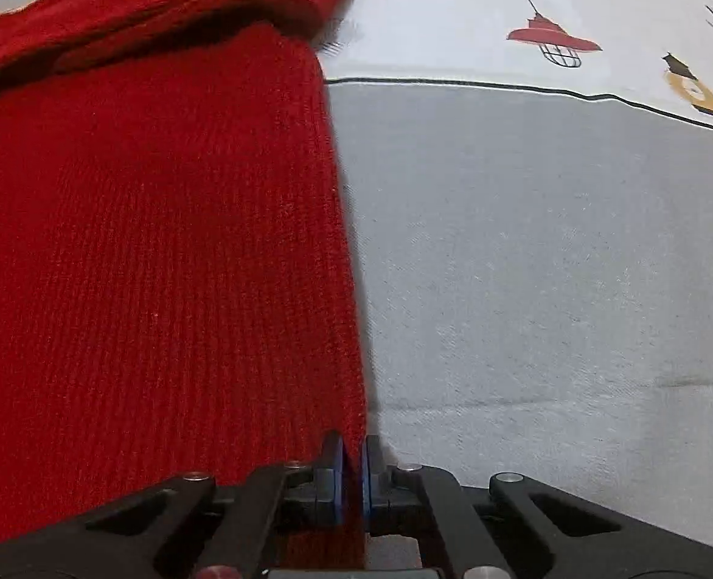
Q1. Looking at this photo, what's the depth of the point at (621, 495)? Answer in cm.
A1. I'd estimate 15.2 centimetres.

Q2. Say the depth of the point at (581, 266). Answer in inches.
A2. About 7.7 inches.

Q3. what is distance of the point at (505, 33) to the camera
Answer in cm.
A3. It's about 26.7 centimetres away.

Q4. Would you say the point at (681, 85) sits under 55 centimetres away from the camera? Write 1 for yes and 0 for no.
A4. 1

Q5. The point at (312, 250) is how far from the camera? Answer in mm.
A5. The camera is 174 millimetres from the point at (312, 250).

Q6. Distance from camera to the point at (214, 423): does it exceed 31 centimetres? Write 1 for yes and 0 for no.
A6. 0

